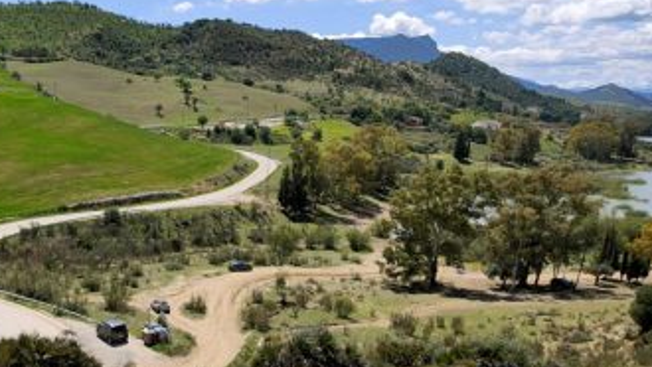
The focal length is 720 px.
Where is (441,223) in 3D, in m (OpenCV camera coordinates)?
(7.91, 3.03, 55.38)

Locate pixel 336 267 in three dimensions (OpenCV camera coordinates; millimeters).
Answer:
(545, 6744, 58520)

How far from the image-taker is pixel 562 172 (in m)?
68.6

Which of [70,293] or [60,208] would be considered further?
[60,208]

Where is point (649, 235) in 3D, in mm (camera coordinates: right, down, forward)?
(24207, 4234, 63009)

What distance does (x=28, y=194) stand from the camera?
6479cm

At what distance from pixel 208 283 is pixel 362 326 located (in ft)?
44.9

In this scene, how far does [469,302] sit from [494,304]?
153 cm

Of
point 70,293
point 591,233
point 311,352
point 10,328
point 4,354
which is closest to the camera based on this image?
point 311,352

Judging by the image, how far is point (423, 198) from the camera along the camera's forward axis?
5591 centimetres

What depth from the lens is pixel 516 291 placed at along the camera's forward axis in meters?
54.9

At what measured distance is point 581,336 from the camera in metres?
33.0

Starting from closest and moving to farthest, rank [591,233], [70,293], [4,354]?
1. [4,354]
2. [70,293]
3. [591,233]

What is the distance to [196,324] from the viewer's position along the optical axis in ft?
123

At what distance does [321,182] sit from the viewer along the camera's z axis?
265 feet

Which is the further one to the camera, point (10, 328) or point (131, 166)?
point (131, 166)

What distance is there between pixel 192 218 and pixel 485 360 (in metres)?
48.0

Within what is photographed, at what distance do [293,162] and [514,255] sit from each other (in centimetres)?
2889

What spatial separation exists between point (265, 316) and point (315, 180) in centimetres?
4252

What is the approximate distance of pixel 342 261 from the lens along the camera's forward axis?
6180 cm

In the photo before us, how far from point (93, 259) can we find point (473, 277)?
3047cm

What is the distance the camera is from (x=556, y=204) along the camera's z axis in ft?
203

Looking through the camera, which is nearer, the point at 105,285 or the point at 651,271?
the point at 105,285
